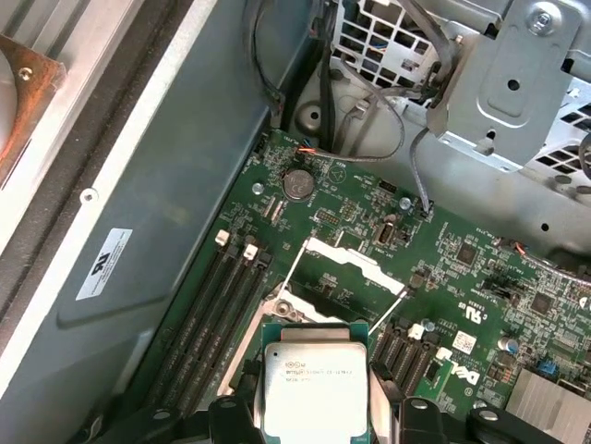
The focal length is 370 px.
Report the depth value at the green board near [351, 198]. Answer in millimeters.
250

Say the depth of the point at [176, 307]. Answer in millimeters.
244

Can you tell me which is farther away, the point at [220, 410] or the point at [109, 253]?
point at [109, 253]

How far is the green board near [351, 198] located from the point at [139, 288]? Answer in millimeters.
143

